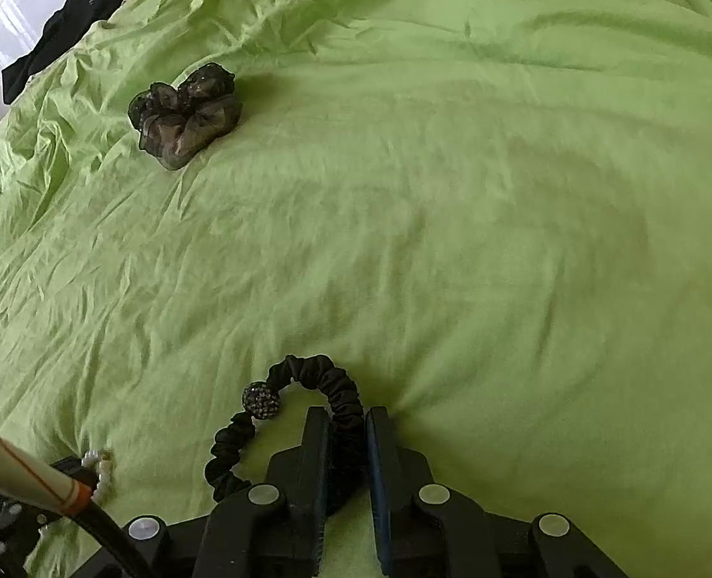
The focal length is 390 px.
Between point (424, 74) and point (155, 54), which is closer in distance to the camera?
point (424, 74)

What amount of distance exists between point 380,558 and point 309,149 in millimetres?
203

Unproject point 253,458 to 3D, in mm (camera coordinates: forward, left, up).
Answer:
(122, 35, -58)

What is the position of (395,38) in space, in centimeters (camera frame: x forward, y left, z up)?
(25.7, -3.2, 19.6)

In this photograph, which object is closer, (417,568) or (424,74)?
(417,568)

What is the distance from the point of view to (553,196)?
0.130m

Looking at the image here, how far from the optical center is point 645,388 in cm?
8.1

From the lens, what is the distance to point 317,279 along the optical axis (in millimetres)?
153

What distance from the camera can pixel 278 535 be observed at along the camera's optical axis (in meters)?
0.067

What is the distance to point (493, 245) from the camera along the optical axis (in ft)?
0.424

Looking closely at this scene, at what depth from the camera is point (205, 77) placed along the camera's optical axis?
0.256m

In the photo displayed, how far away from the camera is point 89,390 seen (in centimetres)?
16.2

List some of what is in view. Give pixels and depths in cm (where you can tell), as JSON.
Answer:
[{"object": "scrunchie", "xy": [184, 113], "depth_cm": 25.7}, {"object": "black garment", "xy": [61, 40]}]

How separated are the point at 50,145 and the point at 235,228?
1.505ft

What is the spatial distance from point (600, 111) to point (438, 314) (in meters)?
0.132

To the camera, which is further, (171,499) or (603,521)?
(171,499)

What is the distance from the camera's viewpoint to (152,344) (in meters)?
0.166

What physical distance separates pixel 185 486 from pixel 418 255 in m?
0.121
